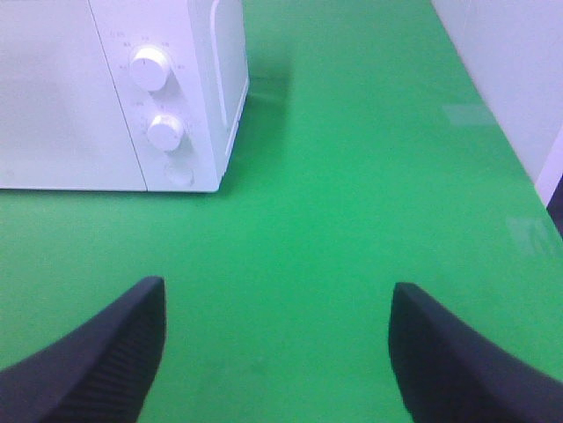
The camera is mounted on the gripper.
fingertip-to-microwave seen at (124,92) distance (mm) = 405
